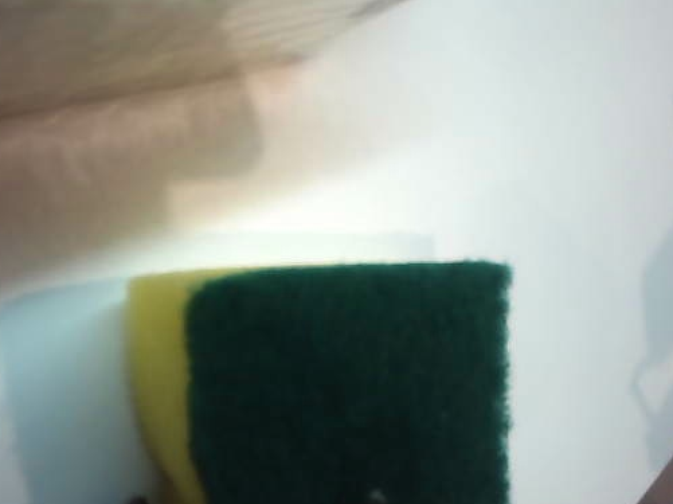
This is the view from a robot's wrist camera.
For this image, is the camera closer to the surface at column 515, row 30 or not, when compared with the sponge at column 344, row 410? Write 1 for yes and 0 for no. 0
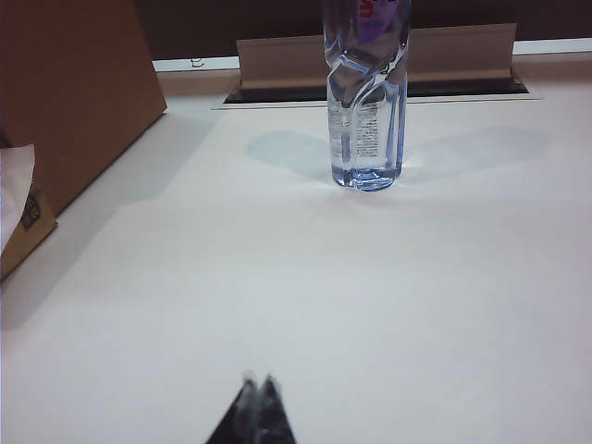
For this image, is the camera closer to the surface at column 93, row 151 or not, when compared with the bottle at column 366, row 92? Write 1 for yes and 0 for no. 0
